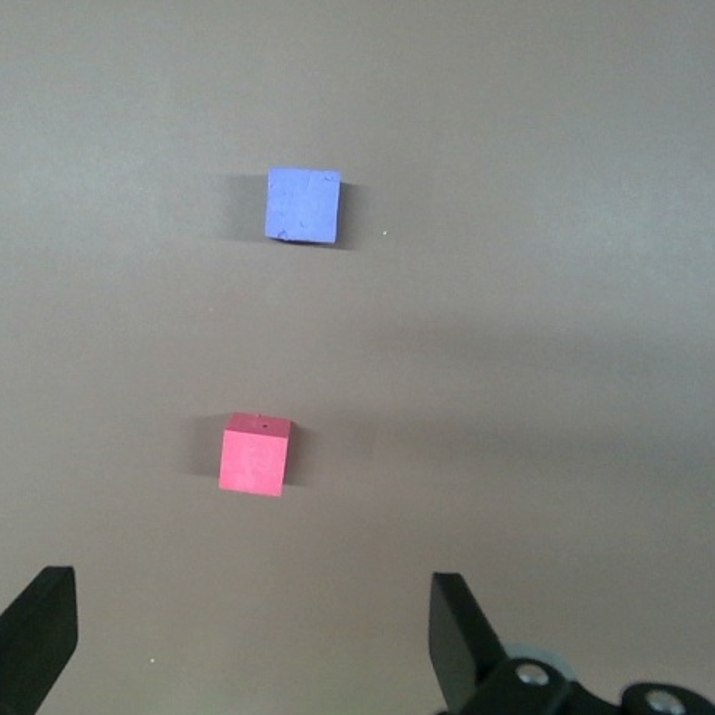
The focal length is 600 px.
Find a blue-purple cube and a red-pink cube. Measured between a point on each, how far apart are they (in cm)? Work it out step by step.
Blue-purple cube: pixel (303, 197), depth ~ 51.2 cm
Red-pink cube: pixel (253, 445), depth ~ 56.2 cm
Difference across the image ~ 22.2 cm
Depth difference = 56.2 - 51.2 = 5.0 cm
Distance = sqrt(difference across the image**2 + depth difference**2) = sqrt(22.2**2 + 5.0**2) = 22.8 cm
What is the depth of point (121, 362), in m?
0.608
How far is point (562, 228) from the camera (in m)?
0.568
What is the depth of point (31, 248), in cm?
58.7
